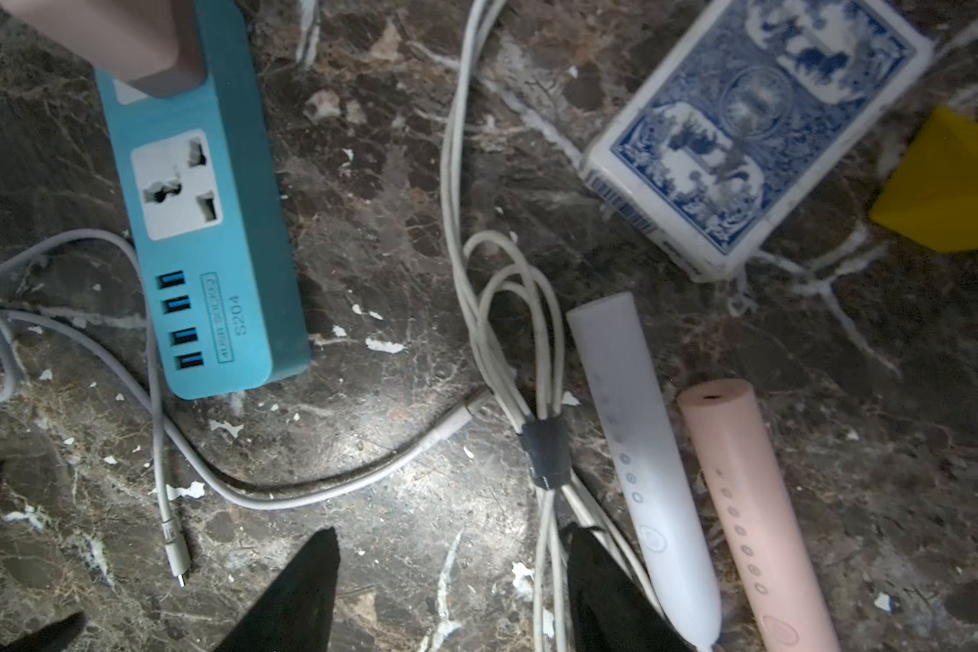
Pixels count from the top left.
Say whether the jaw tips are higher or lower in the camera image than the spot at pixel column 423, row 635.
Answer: higher
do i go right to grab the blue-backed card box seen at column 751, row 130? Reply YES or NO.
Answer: YES
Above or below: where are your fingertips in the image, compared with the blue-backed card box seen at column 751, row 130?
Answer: below
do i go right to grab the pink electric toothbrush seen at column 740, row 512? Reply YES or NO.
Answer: YES
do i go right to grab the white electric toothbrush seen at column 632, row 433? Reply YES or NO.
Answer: YES
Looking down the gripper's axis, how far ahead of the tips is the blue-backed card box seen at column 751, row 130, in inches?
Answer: 3.2 inches
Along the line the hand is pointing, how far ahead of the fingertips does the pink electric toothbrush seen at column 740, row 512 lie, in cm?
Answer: 3.5 centimeters
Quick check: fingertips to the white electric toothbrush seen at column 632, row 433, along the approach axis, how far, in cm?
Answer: 4.8 centimeters
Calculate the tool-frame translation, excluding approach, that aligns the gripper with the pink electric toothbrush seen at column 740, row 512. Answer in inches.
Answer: 4.3 inches right; 1.1 inches down
